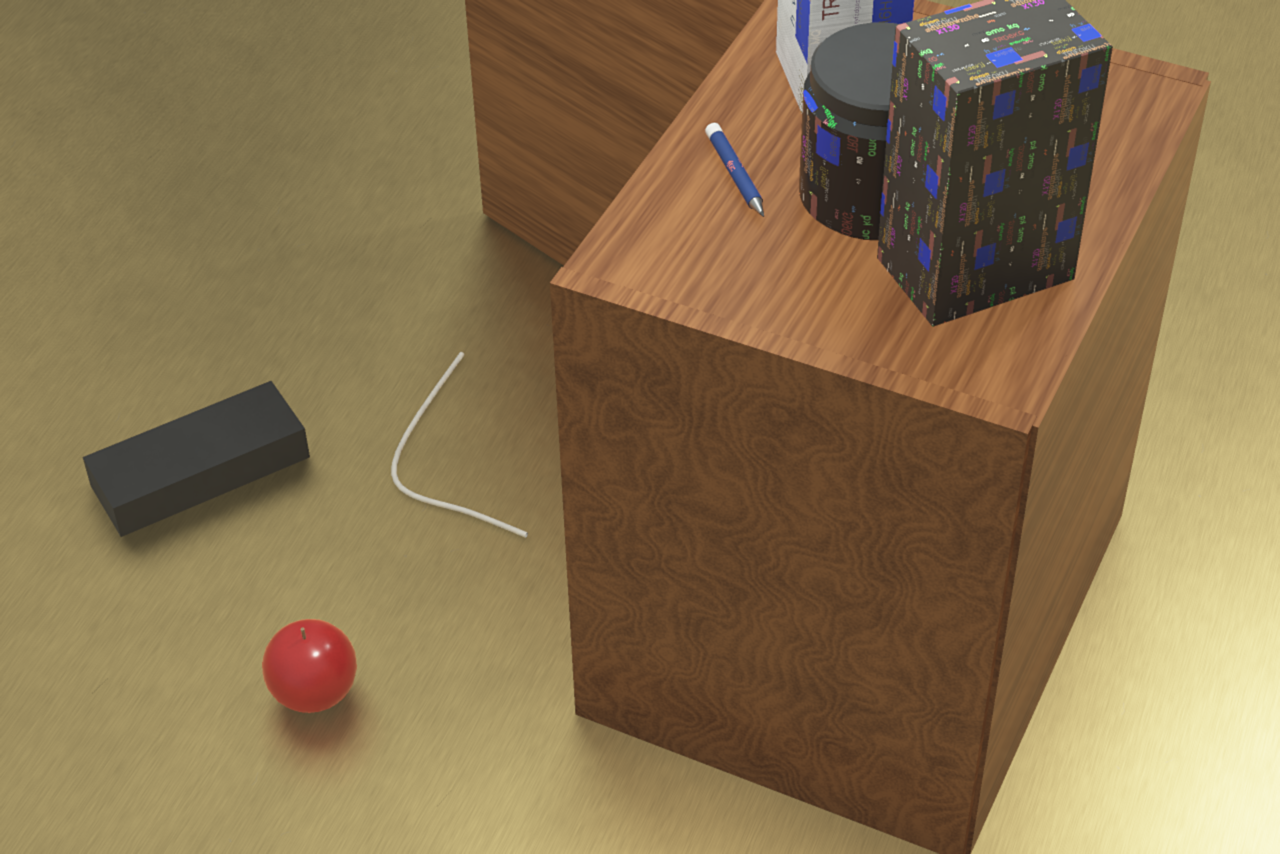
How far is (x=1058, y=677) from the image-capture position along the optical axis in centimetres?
158.3

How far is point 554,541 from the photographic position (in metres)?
1.680

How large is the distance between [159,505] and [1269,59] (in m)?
1.100

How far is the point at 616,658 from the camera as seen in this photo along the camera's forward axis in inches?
59.00

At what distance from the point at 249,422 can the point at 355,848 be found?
385 mm

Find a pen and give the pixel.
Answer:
(735, 168)

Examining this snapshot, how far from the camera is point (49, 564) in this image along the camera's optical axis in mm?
1672

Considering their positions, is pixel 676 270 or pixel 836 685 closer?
pixel 676 270

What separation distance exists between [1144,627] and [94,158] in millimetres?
1013

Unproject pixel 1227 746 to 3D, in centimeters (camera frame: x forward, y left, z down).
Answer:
(154.0, -40.3, 21.9)

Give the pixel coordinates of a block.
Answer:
[196, 457]

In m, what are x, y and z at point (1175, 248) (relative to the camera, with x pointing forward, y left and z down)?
(1.493, -0.356, -0.119)

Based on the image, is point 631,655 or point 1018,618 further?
point 631,655

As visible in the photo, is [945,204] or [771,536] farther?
[771,536]

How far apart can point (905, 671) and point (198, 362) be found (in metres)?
0.718

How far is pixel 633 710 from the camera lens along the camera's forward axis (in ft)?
5.023

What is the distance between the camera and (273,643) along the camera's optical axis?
5.078ft

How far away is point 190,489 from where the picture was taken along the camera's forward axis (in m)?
1.697

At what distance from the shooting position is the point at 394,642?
5.298 feet
